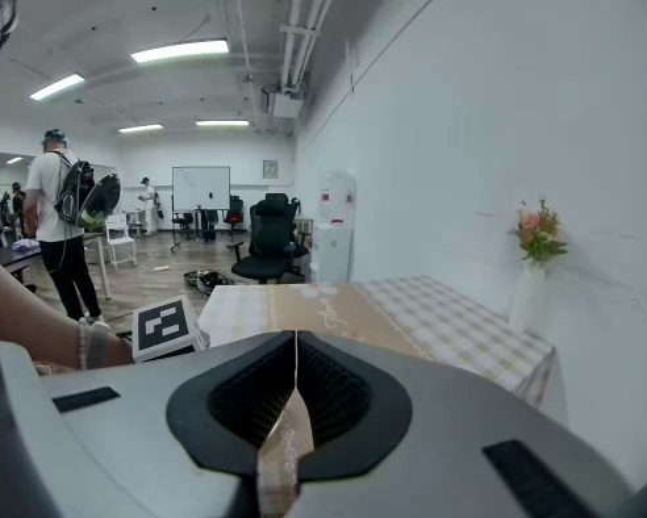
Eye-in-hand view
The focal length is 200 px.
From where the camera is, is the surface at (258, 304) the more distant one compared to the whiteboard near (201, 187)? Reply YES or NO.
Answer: NO.
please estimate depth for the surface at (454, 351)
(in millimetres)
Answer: 415mm.
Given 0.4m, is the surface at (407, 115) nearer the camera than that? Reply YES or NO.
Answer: NO.
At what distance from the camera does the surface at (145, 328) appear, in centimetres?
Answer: 16.0cm.
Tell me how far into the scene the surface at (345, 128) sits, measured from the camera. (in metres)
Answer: 1.688m.
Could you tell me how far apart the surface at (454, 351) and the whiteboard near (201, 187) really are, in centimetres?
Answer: 410.4cm.
